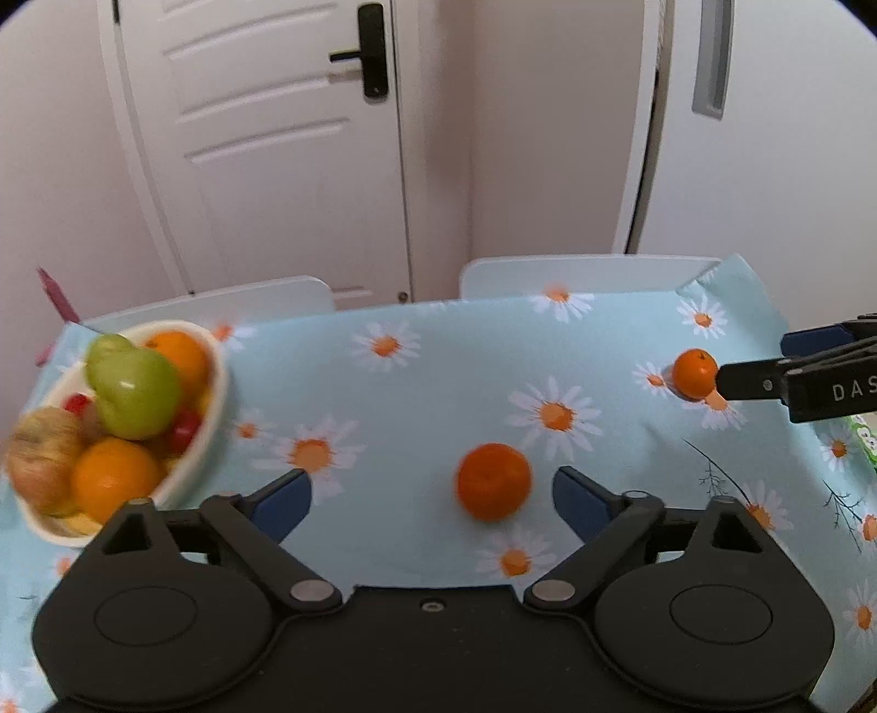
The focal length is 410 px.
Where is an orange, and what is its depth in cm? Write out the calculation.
Pixel: (494, 479)
Opposite edges: (493, 443), (493, 521)
Size in pixels = 521 − 443 = 78 px
Actual size ≈ 3.9 cm
Depth = focal length × actual size / size in pixels = 410 × 3.9 / 78 = 20.5 cm
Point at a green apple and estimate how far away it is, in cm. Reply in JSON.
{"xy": [135, 384], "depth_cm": 17.7}
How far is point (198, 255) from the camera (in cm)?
113.5
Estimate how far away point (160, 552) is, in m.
0.063
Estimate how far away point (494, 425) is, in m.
0.252
